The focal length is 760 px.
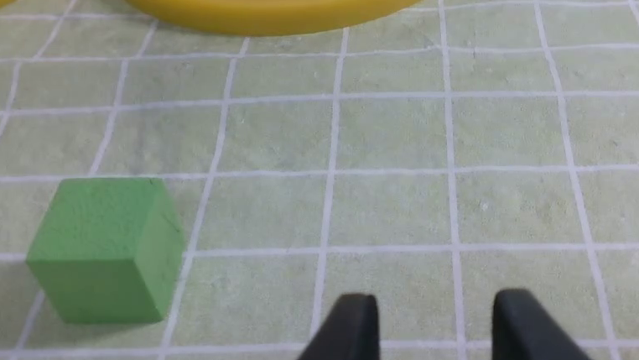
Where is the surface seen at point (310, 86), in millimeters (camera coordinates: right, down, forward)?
(-4, -43, 351)

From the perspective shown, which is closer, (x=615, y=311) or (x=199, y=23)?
(x=615, y=311)

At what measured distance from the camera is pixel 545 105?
327 mm

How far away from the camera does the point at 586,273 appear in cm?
26.3

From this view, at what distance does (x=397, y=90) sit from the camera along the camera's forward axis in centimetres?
34.5

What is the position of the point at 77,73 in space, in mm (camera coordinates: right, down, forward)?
(-114, -51, 376)

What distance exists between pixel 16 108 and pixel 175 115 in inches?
2.91

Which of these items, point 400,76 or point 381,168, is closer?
point 381,168

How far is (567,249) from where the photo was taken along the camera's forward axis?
0.271 metres

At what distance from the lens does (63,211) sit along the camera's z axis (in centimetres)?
26.1

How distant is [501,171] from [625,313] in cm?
7.7

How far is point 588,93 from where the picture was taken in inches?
13.00

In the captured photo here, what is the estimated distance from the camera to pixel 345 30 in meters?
0.382

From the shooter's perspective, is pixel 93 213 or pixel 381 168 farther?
pixel 381 168

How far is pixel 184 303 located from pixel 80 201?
49 millimetres

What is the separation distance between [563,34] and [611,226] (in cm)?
12.6

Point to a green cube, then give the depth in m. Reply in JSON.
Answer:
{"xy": [101, 247], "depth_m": 0.248}

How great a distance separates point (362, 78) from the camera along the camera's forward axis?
35.3 cm
